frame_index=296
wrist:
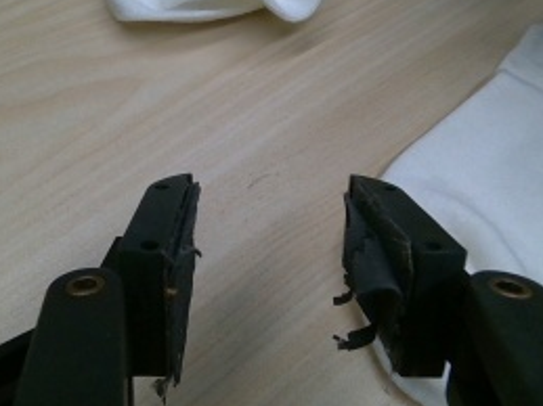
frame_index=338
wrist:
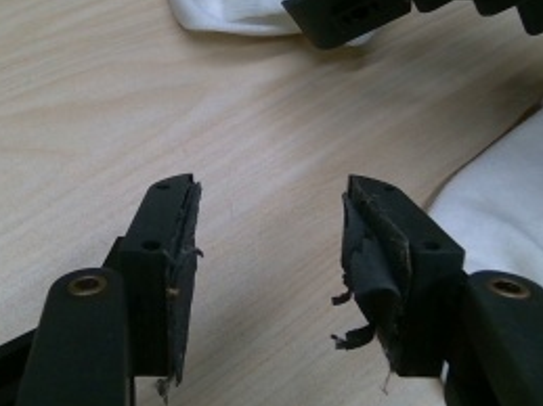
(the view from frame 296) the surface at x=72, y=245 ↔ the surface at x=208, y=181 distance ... 5 cm
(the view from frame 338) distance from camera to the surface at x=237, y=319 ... 13 cm
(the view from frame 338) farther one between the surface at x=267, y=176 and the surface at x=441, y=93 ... the surface at x=441, y=93
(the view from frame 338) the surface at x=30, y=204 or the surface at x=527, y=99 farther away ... the surface at x=527, y=99
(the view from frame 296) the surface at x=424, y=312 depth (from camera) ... 7 cm
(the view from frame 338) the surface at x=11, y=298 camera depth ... 12 cm
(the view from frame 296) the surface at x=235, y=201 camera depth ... 15 cm
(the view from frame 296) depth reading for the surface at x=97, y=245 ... 13 cm
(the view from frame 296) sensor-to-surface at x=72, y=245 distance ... 13 cm
